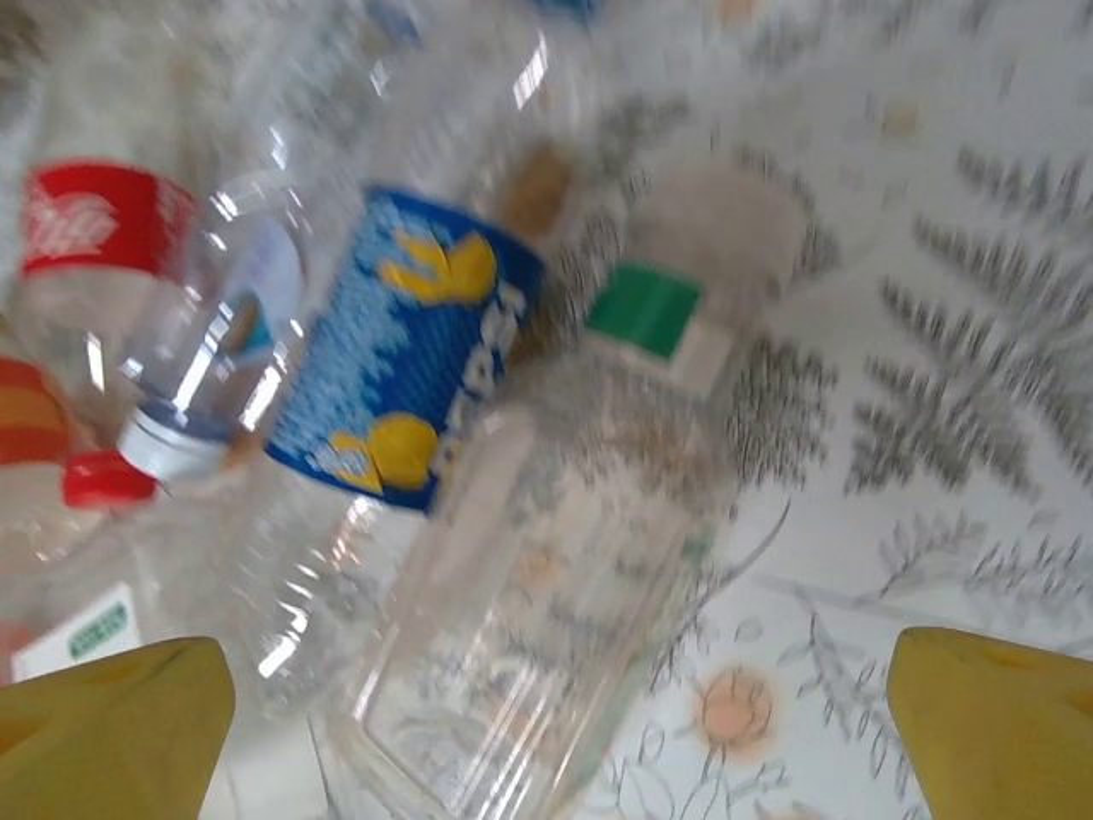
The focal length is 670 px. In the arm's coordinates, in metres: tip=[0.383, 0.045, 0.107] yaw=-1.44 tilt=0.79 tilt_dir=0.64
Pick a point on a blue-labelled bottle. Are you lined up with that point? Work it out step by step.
Blue-labelled bottle: at (468, 188)
Where the gripper would land if lowered vertically: (714, 615)
Offset right in the image ≈ -0.076 m
Offset up in the image ≈ 0.145 m
Image right, in the arm's axes = (cos(yaw), sin(yaw)) = (cos(-1.44), sin(-1.44)) = (0.130, -0.991)
Image up, in the arm's axes = (-sin(yaw), cos(yaw)) = (0.991, 0.130)
Move = offset right × image right + offset up × image up = -0.076 × (0.130, -0.991) + 0.145 × (0.991, 0.130) = (0.134, 0.094) m
Goal = tip + move = (0.383, 0.045) + (0.134, 0.094) = (0.517, 0.139) m
Length of the move = √(0.134² + 0.094²) = 0.164 m
Lined up (within 0.02 m)? 0.164 ≥ 0.02, so no
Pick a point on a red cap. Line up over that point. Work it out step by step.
Red cap: at (99, 479)
Where the gripper would land if lowered vertically: (714, 615)
Offset right in the image ≈ -0.205 m
Offset up in the image ≈ 0.047 m
Image right, in the arm's axes = (cos(yaw), sin(yaw)) = (cos(-1.44), sin(-1.44)) = (0.130, -0.991)
Image up, in the arm's axes = (-sin(yaw), cos(yaw)) = (0.991, 0.130)
Move = offset right × image right + offset up × image up = -0.205 × (0.130, -0.991) + 0.047 × (0.991, 0.130) = (0.020, 0.209) m
Goal = tip + move = (0.383, 0.045) + (0.020, 0.209) = (0.403, 0.254) m
Length of the move = √(0.020² + 0.209²) = 0.210 m
Lined up before moving (within 0.02 m)? 0.210 ≥ 0.02, so no
